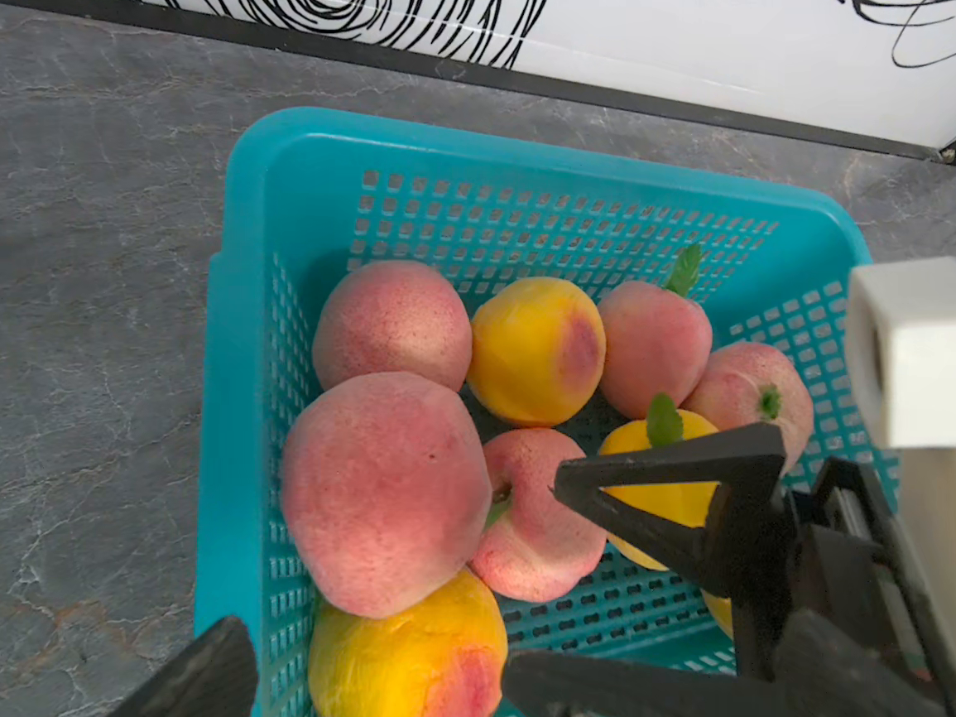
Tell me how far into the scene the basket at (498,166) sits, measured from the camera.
25.2 centimetres.
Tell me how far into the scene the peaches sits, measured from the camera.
26.1 centimetres.
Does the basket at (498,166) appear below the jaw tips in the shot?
No.
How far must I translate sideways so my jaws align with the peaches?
0.9 centimetres to the right.
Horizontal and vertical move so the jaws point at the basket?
0.7 centimetres to the left, 3.4 centimetres up.
